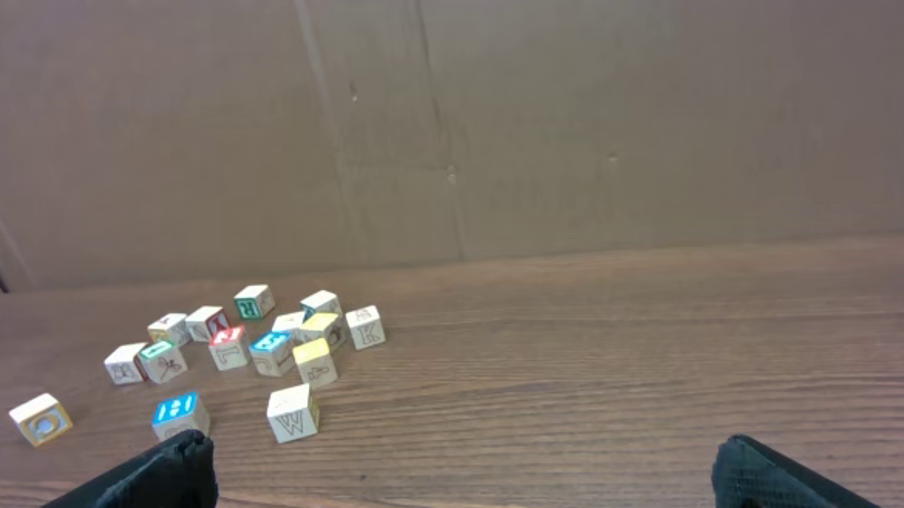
**What distance is the whitish wooden cube located at x=292, y=409 from the robot's fingertips?**
Approx. 32.4 centimetres

